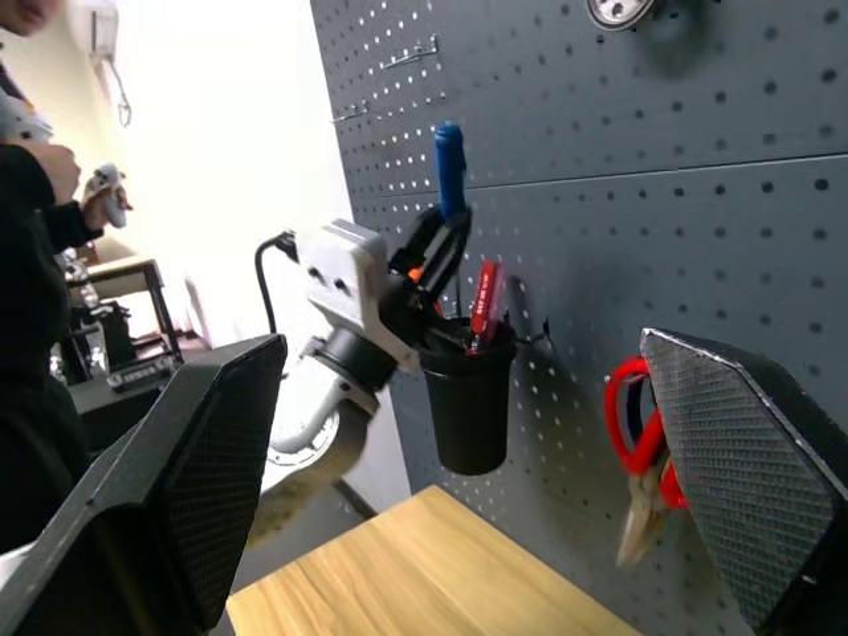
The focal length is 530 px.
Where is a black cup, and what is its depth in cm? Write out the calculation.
Location: (475, 444)
Opposite edges: (431, 410), (508, 395)
Span in pixels = √((508 − 431)² + (410 − 395)²) = 78 px
Physical span ≈ 6.3 cm
Distance from the camera = focal length × physical span / span in pixels = 530 × 6.3 / 78 = 42.8 cm
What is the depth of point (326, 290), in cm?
30.8
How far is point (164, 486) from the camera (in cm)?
5.9
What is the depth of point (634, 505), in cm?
34.9
